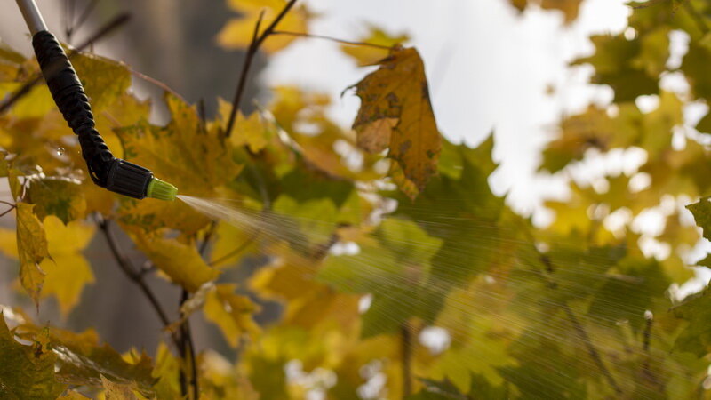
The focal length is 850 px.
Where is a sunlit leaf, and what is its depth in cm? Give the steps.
Position in the image: (30, 250)
Opposite edges: (26, 203), (35, 302)
Apparent span = √((35 - 26)² + (302 - 203)²) = 99 px
Physical span ≈ 6.3 cm
Distance from the camera = focal length × physical span / apparent span = 850 × 6.3 / 99 = 54.1 cm
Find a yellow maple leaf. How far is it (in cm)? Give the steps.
Position in the image: (404, 108)
Opposite edges: (387, 59), (419, 188)
Apparent span = √((419 - 387)² + (188 - 59)²) = 133 px
Physical span ≈ 9.6 cm
Distance from the camera = focal length × physical span / apparent span = 850 × 9.6 / 133 = 61.4 cm
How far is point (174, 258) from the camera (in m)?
0.63
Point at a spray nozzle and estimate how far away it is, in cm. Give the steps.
Position in the image: (86, 124)
Opposite edges: (22, 4), (139, 197)
Apparent span = √((139 - 22)² + (197 - 4)²) = 226 px
Physical span ≈ 13.5 cm
Distance from the camera = focal length × physical span / apparent span = 850 × 13.5 / 226 = 50.8 cm
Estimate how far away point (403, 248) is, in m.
0.73
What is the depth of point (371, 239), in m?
0.77
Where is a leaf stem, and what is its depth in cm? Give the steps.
Position in the image: (331, 39)
Opposite edges: (272, 32), (392, 48)
Apparent span = √((392 - 272)² + (48 - 32)²) = 121 px
Physical span ≈ 9.2 cm
Distance from the camera = focal length × physical span / apparent span = 850 × 9.2 / 121 = 64.6 cm
